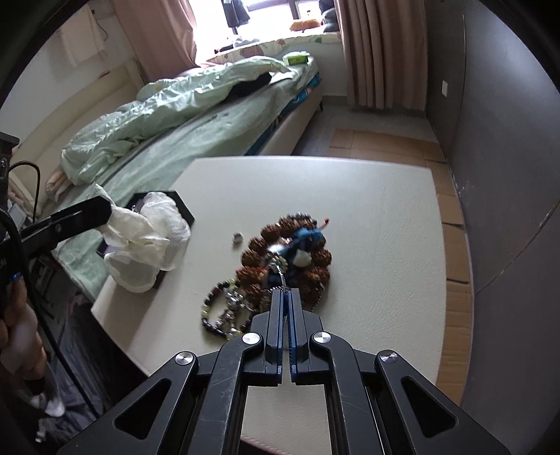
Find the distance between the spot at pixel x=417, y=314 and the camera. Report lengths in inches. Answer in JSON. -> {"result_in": 6.0}
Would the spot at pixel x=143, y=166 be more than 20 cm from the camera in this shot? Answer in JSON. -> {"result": true}
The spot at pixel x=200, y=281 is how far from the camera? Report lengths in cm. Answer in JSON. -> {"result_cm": 22.9}
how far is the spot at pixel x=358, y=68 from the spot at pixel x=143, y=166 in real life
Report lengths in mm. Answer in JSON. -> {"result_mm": 1435}
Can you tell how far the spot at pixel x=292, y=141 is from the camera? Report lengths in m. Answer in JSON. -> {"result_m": 0.937}
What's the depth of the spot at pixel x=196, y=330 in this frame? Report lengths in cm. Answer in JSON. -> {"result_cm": 19.3}
